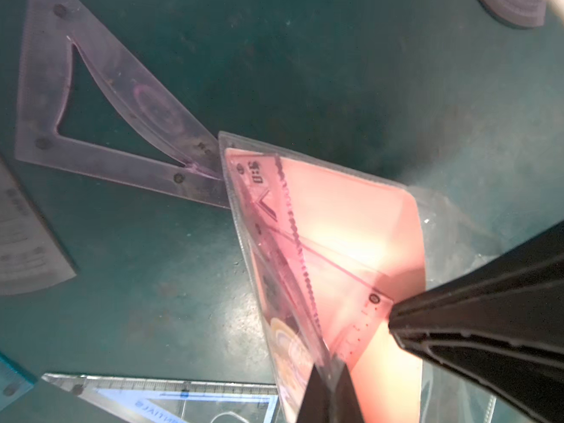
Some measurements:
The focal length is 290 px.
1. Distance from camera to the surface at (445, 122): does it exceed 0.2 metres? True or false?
false
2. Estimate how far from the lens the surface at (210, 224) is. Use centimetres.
roughly 14.3 centimetres
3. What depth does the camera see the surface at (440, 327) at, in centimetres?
roughly 8.3 centimetres
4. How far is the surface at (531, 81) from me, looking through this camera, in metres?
roughly 0.145 metres
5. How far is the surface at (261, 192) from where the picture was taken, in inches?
roughly 4.1 inches
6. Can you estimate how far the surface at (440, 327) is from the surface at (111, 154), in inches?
roughly 5.5 inches
